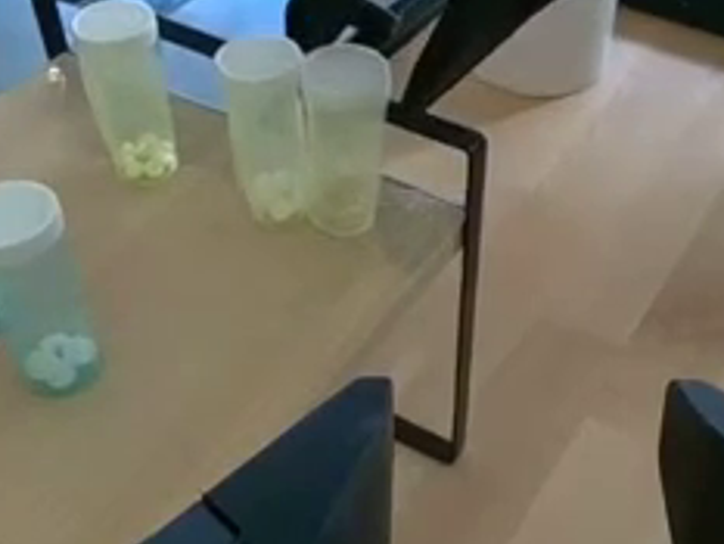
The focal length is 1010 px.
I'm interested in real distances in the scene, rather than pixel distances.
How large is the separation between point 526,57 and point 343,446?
59.6cm

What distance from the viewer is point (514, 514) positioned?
43.9 cm

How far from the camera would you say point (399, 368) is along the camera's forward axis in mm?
501

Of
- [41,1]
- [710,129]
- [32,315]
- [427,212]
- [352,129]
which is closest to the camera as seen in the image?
[32,315]

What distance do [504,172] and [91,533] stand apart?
1.304 feet

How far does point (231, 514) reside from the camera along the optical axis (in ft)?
0.245

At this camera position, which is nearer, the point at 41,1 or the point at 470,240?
the point at 470,240

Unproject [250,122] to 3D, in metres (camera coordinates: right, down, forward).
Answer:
(-0.035, -0.048, 0.324)

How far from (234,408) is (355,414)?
20.8 cm

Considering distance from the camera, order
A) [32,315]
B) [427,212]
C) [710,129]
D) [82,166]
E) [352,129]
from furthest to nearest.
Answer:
[710,129] → [82,166] → [427,212] → [352,129] → [32,315]

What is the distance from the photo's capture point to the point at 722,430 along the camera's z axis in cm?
8.8

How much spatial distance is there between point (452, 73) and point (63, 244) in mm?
118

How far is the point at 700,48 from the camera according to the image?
28.00 inches

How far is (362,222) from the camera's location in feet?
1.141

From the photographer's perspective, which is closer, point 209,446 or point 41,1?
point 209,446

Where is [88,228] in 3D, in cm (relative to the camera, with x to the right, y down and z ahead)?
(-9.4, -1.5, 35.7)

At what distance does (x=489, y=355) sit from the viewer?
50.6 cm

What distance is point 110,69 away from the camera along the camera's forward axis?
13.38 inches

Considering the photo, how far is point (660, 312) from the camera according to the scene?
0.524 m

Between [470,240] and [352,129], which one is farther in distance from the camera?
[470,240]

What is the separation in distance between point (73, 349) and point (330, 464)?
9.20 inches

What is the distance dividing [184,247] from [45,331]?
6.9 centimetres

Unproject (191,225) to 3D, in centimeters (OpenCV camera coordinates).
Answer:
(-5.9, -1.6, 35.7)
